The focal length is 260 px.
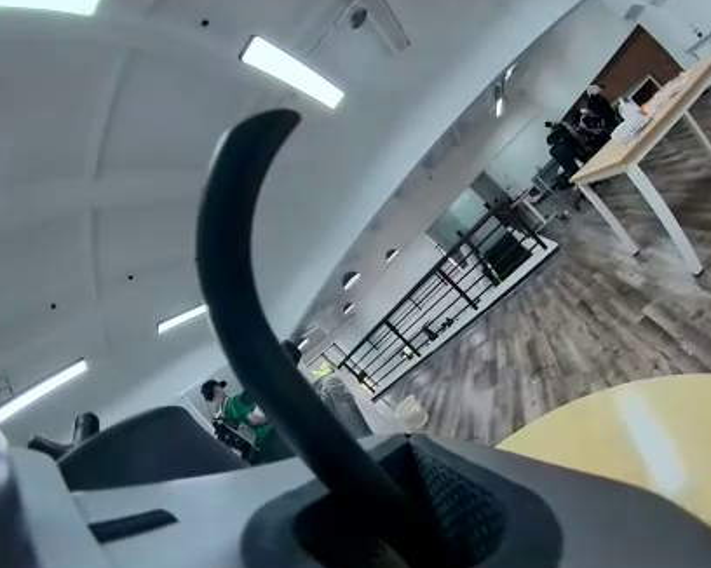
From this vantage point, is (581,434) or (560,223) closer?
(581,434)

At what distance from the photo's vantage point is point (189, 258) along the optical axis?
12.540 feet

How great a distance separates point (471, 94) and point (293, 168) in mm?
2687

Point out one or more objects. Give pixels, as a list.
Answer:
- thin curved handle (255, 302)

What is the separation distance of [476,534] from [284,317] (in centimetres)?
528.6

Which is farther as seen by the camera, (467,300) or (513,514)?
(467,300)

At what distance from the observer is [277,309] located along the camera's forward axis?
5.106 meters

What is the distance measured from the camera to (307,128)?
343.6cm

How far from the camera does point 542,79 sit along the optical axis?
3391 millimetres

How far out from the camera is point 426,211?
15.573 feet

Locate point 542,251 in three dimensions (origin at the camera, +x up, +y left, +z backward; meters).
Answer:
(0.464, -2.384, -2.860)

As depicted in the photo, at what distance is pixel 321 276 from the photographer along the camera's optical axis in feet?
14.548

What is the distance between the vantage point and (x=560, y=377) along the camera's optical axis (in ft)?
3.833

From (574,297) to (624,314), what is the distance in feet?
2.159

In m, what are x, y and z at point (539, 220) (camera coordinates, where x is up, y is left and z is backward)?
(1.195, -3.169, -3.888)

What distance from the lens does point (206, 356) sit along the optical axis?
13.947 feet

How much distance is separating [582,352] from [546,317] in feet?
2.344

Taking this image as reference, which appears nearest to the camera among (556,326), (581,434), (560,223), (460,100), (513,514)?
(513,514)
